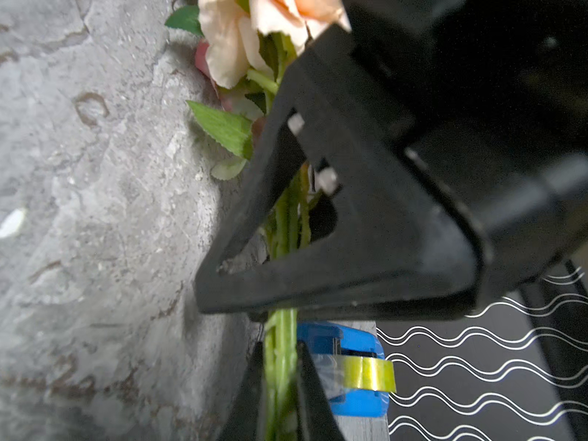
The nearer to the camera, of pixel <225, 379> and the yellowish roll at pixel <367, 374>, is pixel <225, 379>.
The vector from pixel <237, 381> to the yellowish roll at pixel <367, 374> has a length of 9.6 cm.
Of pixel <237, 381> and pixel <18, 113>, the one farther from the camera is pixel <237, 381>.
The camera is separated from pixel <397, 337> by 45.0 cm.
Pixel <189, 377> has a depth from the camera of 10.8 cm.
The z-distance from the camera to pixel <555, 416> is 35.2 cm.
